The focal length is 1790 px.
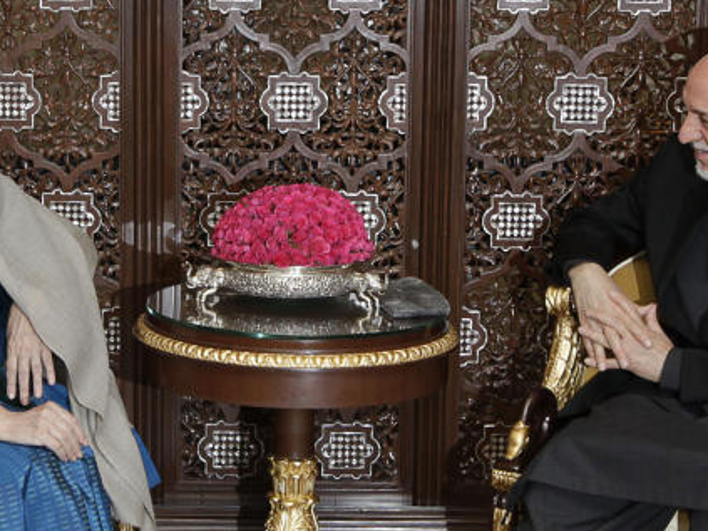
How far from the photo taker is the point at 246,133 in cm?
480

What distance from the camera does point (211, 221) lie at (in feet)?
15.8

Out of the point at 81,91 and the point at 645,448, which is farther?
the point at 81,91

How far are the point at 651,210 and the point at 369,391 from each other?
871mm

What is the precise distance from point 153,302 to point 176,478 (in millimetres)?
802

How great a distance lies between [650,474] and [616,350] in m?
0.38

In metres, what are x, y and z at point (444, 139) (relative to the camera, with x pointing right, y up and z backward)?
(0.24, 0.33, -4.80)

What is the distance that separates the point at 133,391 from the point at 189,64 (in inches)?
35.8

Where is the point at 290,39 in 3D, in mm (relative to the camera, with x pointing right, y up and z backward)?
(-170, 600, -4778)

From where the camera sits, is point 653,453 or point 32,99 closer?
point 653,453

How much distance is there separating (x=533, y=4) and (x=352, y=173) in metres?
0.65

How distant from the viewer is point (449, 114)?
15.7 ft

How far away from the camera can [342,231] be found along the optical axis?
4223 millimetres

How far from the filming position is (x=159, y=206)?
15.7 ft

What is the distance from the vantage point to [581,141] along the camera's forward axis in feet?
15.9

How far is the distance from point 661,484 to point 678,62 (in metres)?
1.38

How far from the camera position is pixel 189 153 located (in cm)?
478

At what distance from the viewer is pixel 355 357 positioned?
4.04m

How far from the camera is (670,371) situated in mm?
4119

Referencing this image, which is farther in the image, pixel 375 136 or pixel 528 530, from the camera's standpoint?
pixel 375 136

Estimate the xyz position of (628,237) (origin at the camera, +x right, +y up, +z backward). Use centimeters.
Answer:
(68, 7, -449)
